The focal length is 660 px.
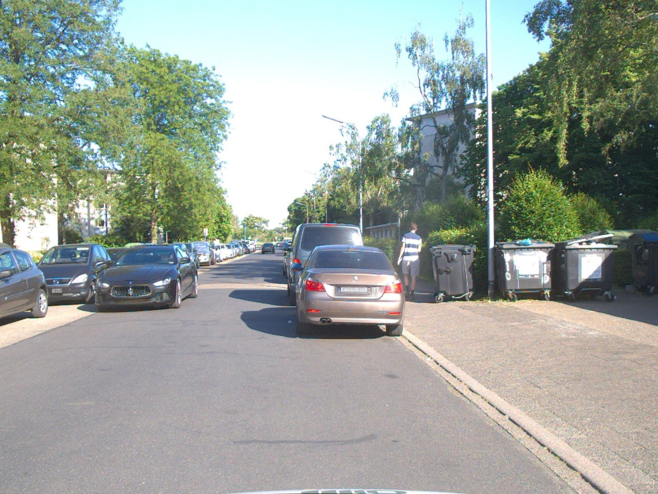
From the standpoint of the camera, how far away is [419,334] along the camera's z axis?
11.2 meters

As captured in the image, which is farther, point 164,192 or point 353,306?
point 164,192

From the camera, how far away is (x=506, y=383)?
7278mm

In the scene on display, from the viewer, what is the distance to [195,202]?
2741 inches

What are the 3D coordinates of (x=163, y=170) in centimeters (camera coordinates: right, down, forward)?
(-1941, -849, 7726)

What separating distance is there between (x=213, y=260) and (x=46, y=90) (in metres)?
18.0

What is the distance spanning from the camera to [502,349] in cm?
938

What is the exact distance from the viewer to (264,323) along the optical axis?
1265 cm

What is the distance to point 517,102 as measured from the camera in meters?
58.3

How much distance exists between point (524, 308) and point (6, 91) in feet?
83.6

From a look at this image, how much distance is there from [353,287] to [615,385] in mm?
4493

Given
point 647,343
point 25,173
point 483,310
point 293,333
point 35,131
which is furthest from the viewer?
point 25,173

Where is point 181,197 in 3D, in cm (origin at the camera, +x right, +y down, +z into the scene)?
(-1712, -543, 7676)

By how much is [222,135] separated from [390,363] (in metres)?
69.0

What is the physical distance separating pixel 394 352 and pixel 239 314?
5.51 m

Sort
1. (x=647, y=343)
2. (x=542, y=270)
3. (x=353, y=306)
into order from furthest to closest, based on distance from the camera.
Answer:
(x=542, y=270) → (x=353, y=306) → (x=647, y=343)

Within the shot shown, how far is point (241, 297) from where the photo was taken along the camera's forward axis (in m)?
18.5

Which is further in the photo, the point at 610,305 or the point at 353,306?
the point at 610,305

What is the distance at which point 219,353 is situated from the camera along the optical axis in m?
9.16

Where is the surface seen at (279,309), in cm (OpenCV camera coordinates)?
(-113, 137, 1519)

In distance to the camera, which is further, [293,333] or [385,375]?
[293,333]

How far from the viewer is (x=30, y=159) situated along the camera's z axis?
29.2 metres

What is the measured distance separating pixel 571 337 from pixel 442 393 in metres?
3.92
